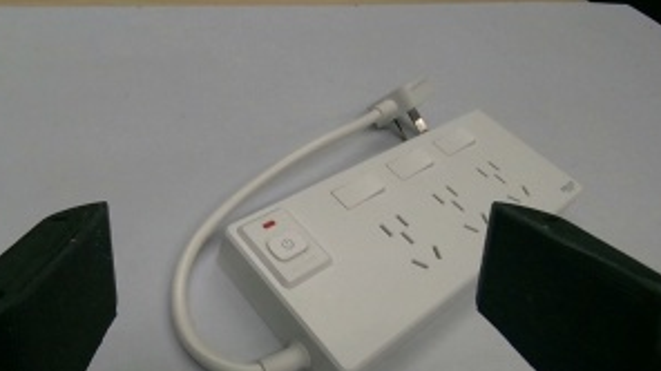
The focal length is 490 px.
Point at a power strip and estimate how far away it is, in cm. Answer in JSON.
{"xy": [349, 262], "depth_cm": 22.3}
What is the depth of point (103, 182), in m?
0.261
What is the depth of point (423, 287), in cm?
22.2
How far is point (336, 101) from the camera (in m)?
0.344
